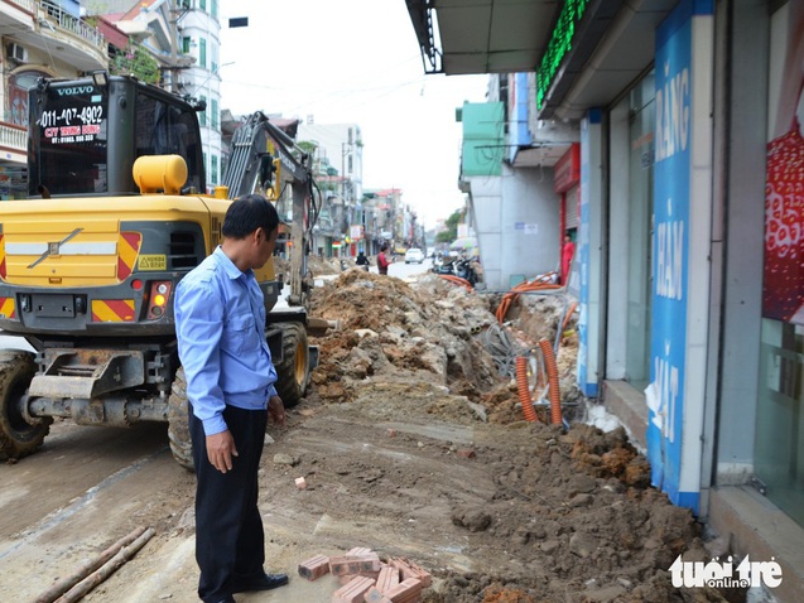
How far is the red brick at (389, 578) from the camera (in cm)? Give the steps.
Edges: (394, 566), (384, 592)
True span ≈ 14.1 cm
Span in the image = √((394 − 384)² + (592 − 566)²) = 28 px
Focal length ≈ 670 px
Distance from the camera = focal length × true span / span in the image = 670 × 14.1 / 28 = 337.4 cm
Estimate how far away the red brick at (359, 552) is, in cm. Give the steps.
Edges: (345, 553), (376, 554)
True span ≈ 16.7 cm
Span in the image = √((376 − 345)² + (554 − 553)²) = 31 px
Distance from the camera = focal length × true span / span in the image = 670 × 16.7 / 31 = 360.9 cm
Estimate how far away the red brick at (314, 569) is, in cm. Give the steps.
Edges: (298, 574), (329, 559)
True span ≈ 17.8 cm
Span in the image = √((329 − 298)² + (574 − 559)²) = 34 px
Distance from the camera = focal length × true span / span in the image = 670 × 17.8 / 34 = 350.8 cm
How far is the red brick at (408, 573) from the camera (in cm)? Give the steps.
Edges: (386, 562), (432, 581)
True span ≈ 25.0 cm
Span in the image = √((432 − 386)² + (581 − 562)²) = 50 px
Distance from the camera = focal length × true span / span in the image = 670 × 25.0 / 50 = 335.0 cm
